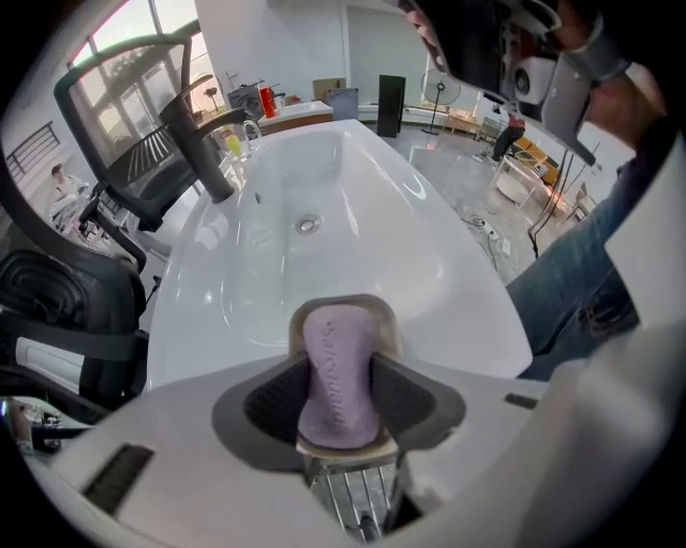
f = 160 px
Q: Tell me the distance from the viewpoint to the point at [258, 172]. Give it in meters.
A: 0.314 m
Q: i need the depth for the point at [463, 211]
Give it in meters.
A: 1.263 m
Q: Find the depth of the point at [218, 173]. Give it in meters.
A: 0.211 m
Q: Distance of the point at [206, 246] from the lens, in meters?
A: 0.201 m
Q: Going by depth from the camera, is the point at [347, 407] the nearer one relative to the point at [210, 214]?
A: Yes
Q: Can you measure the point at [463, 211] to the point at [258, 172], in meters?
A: 1.679 m
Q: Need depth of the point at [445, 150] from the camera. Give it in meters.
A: 2.011 m
